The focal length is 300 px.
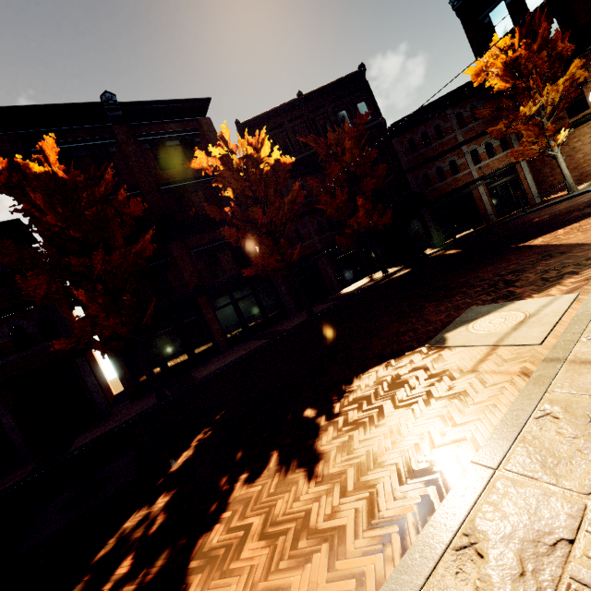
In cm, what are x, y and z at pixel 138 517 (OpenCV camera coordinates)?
(-252, 357, 475)

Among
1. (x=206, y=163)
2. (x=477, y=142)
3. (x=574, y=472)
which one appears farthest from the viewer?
(x=477, y=142)

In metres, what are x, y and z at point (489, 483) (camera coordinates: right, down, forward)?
(1.69, 1.63, 2.57)

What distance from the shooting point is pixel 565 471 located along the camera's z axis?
2389mm

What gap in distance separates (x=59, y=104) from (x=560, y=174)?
99.4 feet

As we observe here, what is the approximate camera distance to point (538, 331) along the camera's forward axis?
15.9 ft

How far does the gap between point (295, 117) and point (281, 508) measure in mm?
24547

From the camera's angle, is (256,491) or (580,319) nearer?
(256,491)

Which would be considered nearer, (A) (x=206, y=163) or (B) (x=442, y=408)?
(B) (x=442, y=408)

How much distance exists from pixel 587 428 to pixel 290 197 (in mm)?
13922

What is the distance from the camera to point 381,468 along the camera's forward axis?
11.4 feet

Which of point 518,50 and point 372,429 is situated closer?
point 372,429

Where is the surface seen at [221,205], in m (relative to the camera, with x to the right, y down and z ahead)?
(-4.76, -5.77, 18.92)

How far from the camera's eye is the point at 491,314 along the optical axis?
629 cm

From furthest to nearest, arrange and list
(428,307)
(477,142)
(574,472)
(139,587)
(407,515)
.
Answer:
(477,142)
(428,307)
(139,587)
(407,515)
(574,472)

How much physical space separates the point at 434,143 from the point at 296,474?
24667mm

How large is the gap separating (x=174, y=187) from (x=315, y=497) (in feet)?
59.6

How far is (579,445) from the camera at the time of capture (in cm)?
254

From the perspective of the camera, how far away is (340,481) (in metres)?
3.58

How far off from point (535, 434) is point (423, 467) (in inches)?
44.4

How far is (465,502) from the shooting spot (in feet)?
8.16

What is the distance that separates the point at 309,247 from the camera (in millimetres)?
20750

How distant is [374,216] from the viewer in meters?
18.2
